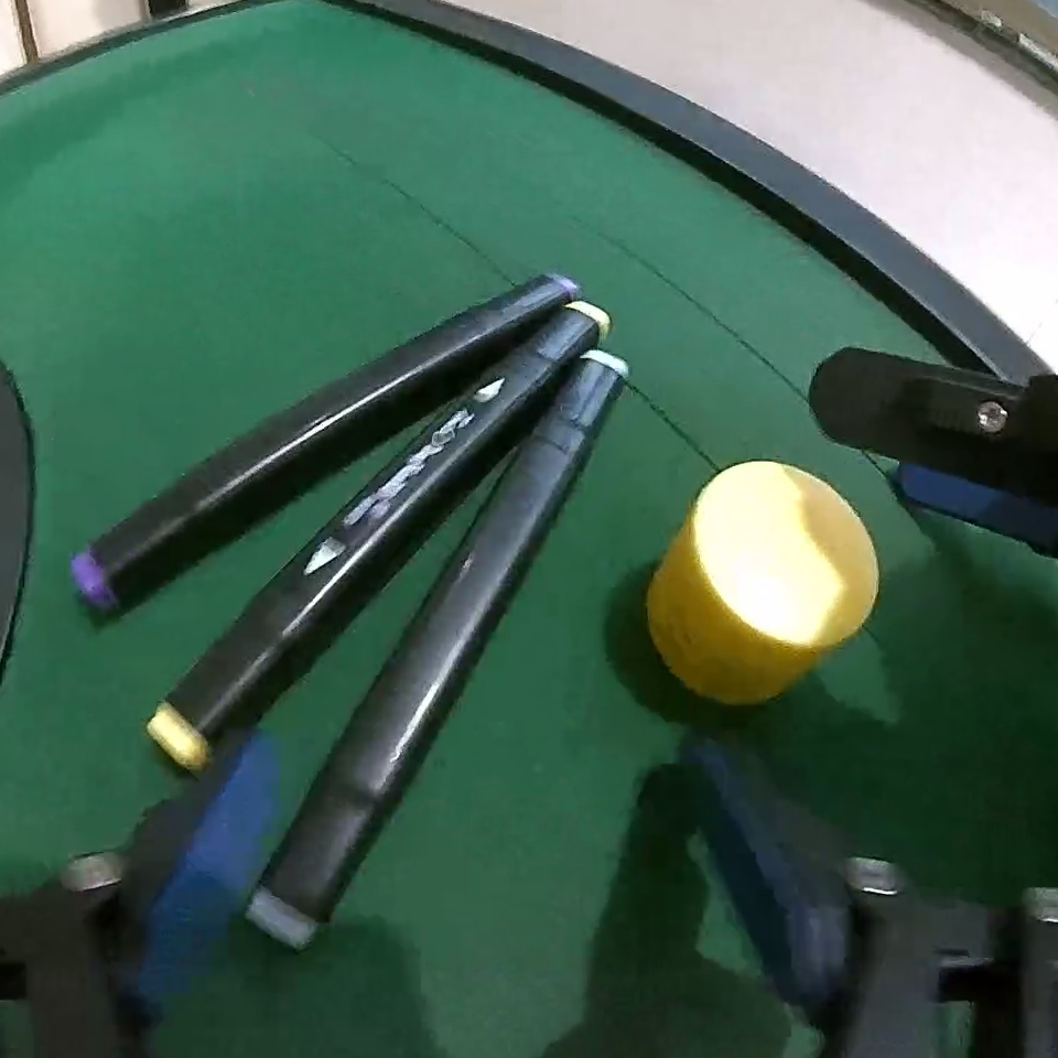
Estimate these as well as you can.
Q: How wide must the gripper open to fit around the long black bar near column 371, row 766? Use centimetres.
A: 1.5 centimetres wide.
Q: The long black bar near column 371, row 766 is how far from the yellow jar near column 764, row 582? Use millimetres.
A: That's roughly 77 millimetres.
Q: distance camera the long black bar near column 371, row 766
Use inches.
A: About 4.5 inches.
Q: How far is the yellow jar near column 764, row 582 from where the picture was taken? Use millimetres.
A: That's 114 millimetres.
